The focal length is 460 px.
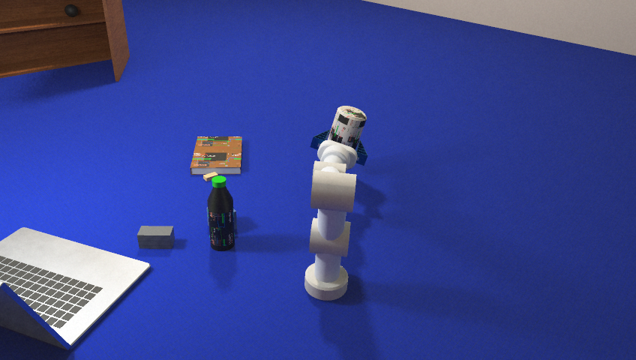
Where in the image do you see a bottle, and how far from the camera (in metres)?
(220, 216), 1.019 metres

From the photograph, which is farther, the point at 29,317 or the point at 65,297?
the point at 65,297

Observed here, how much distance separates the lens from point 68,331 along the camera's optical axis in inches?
32.81

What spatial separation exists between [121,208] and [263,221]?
1.214ft

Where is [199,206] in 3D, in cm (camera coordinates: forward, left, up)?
(122.0, 31.1, -7.0)

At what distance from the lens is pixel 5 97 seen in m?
1.783

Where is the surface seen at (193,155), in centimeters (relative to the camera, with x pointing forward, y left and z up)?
(141.5, 38.1, 7.4)

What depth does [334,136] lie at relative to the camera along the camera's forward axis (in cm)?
131.1

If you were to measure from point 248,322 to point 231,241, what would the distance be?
0.231 meters

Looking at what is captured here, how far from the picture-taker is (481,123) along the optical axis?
6.024 ft

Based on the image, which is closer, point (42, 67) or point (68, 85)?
point (68, 85)

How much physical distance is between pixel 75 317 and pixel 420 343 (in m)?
0.645

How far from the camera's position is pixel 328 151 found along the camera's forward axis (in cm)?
115.6

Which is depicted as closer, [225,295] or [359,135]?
[225,295]

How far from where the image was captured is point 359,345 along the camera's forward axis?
859 millimetres

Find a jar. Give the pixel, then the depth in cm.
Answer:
(347, 126), 128.1 cm

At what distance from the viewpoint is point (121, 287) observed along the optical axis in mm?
934

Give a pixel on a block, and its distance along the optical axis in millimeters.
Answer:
(156, 237), 1046 millimeters

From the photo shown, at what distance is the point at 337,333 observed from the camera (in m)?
0.880

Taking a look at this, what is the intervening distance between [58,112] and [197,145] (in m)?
0.617

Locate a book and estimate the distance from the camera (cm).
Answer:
[217,155], 142.2 cm
